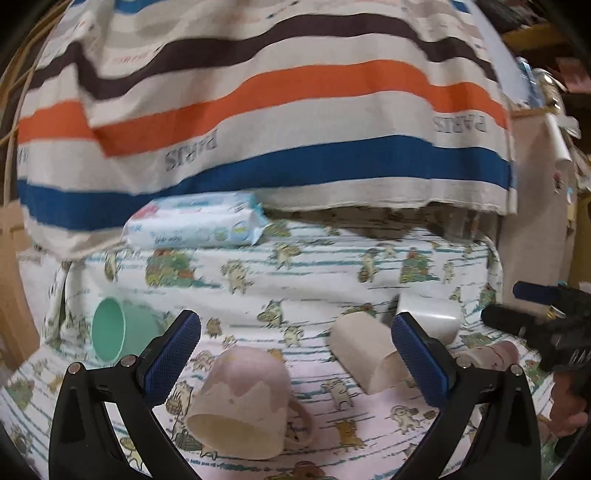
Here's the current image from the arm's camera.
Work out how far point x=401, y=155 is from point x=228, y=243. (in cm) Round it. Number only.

28

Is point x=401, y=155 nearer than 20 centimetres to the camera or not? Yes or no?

No

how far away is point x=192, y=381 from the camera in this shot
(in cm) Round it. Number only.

23

